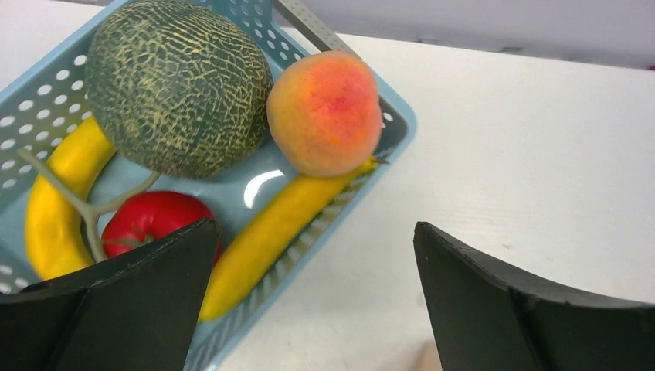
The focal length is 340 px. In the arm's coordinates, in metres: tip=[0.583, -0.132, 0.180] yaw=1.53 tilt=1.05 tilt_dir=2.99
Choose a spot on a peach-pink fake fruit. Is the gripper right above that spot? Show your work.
Peach-pink fake fruit: pixel (324, 112)
Spot straight below the gripper: (293, 233)
Error right in the picture ~ 0.010 m
Error up in the picture ~ 0.067 m
Picture right, in the arm's axes = (cos(yaw), sin(yaw)) = (cos(1.53), sin(1.53)) = (0.041, 0.999)
Picture up, in the arm's axes = (-sin(yaw), cos(yaw)) = (-0.999, 0.041)
Move = error right * picture right + error up * picture up = 0.010 * (0.041, 0.999) + 0.067 * (-0.999, 0.041) = (-0.067, 0.013) m
Goal = tip + move = (0.583, -0.132) + (-0.067, 0.013) = (0.516, -0.119) m
Length of the move = sqrt((-0.067)**2 + 0.013**2) = 0.068 m
Lined up (within 0.02 m)? 0.068 >= 0.02, so no
